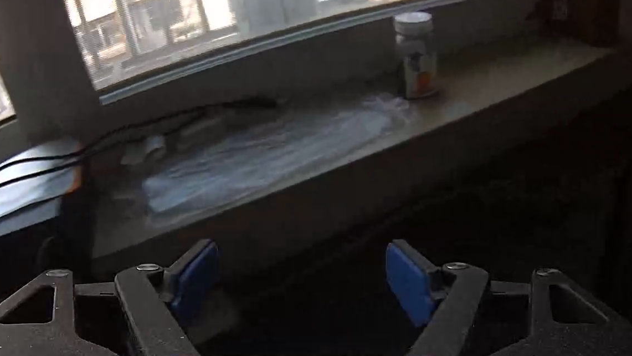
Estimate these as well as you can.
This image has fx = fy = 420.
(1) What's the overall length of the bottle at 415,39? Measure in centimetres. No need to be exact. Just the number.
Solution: 9
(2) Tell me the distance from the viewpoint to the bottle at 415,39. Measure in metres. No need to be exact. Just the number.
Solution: 0.39
